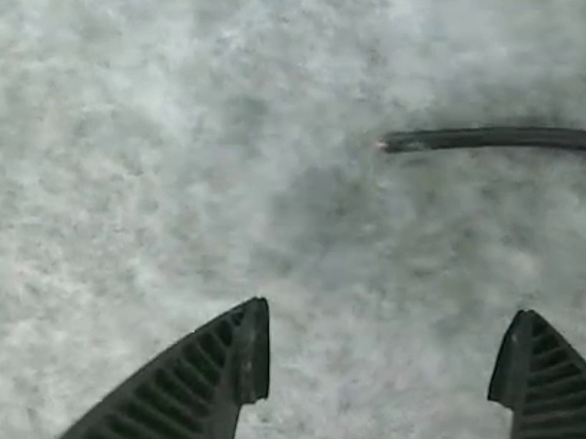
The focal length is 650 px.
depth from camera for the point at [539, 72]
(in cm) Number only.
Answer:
13.0
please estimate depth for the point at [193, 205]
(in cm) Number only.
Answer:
13.8
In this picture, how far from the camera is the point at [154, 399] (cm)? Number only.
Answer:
9.9
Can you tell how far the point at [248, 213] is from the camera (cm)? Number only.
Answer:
13.9
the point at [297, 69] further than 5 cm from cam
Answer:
Yes
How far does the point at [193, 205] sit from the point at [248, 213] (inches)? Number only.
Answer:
0.5
